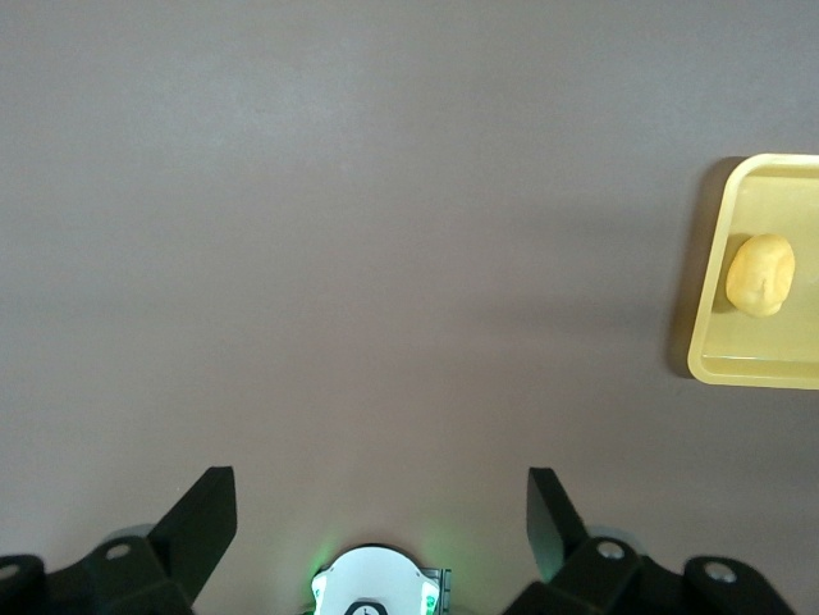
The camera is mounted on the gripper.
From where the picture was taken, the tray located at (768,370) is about 58.2 cm away.
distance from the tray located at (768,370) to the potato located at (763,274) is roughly 13.1 cm
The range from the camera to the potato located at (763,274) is 52.6 cm.
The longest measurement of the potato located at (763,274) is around 8.8 cm.
